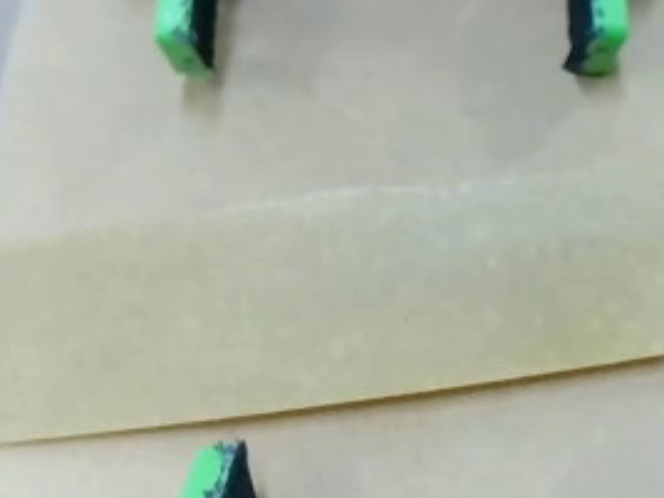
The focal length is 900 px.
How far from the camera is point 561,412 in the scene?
15.4 cm

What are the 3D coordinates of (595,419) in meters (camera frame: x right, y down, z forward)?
(0.046, 0.030, 0.152)

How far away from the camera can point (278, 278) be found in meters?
0.176

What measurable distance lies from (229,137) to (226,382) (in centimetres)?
5.7

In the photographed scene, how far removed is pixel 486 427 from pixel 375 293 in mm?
34

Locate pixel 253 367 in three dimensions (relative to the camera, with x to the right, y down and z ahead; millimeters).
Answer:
(-15, 22, 168)

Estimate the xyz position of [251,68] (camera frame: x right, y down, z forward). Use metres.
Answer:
(-0.019, -0.042, 0.206)

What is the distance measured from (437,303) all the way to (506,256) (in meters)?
0.016

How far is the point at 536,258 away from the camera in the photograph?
0.548 ft

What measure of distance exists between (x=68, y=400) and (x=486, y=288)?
0.085 m

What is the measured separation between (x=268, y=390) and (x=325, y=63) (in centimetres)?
7.8

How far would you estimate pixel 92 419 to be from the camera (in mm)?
170

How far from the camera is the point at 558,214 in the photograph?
0.171 meters

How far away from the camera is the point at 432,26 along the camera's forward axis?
7.96 inches

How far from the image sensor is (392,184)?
0.597 ft

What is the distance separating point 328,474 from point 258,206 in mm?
58

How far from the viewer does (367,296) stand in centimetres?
17.1

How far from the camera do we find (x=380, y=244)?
17.5 centimetres
